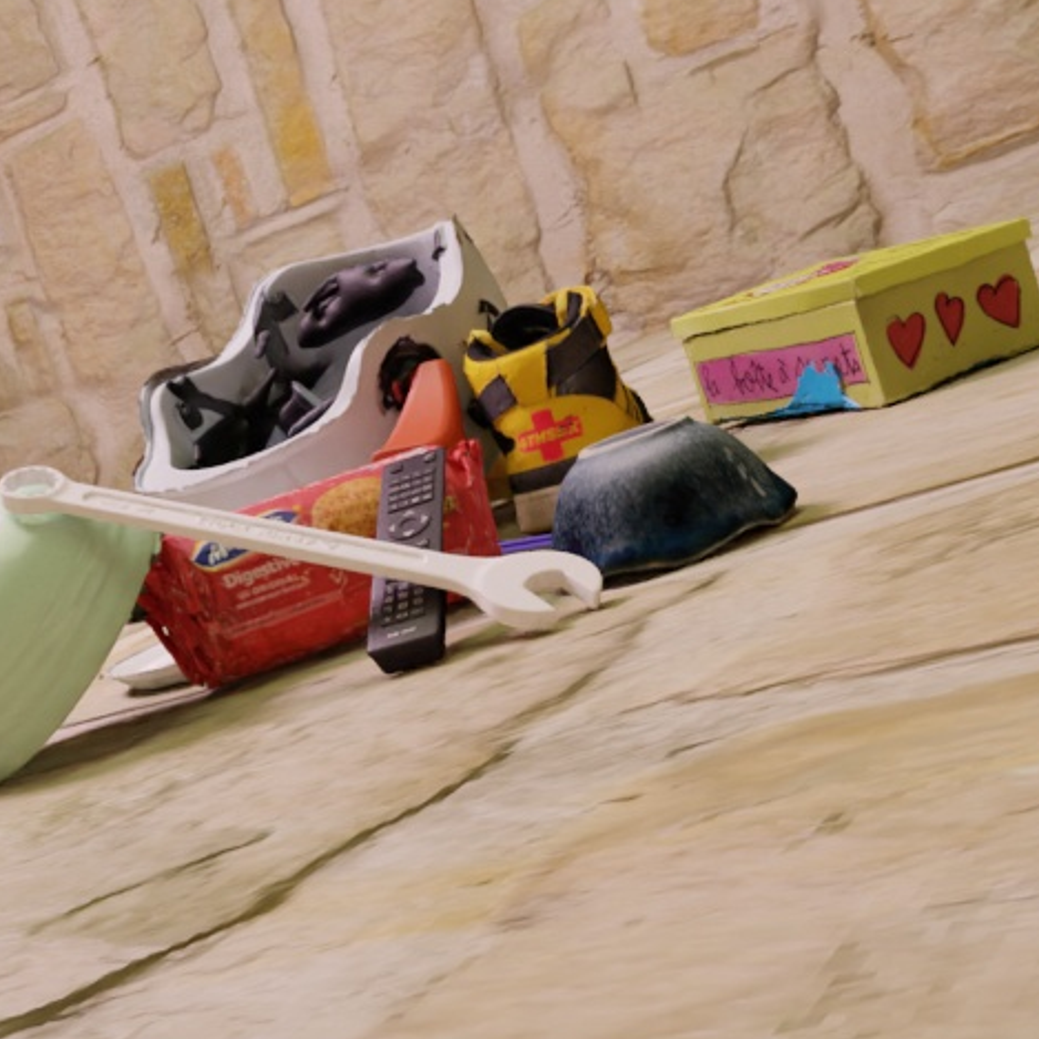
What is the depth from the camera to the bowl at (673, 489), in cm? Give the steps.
Opposite edges: (553, 545), (770, 467)
True span parallel to the image plane ~ 9.9 cm
Span in the image = sqrt((770 - 553)**2 + (545 - 467)**2) = 231 px
Focal length ~ 2030 px
Distance = focal length * true span / span in the image = 2030 * 9.9 / 231 = 87.0 cm
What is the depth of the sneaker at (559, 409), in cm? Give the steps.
Opposite edges: (472, 331), (550, 531)
True span parallel to the image plane ~ 12.5 cm
Span in the image = sqrt((550 - 472)**2 + (531 - 331)**2) = 215 px
Distance = focal length * true span / span in the image = 2030 * 12.5 / 215 = 118.0 cm
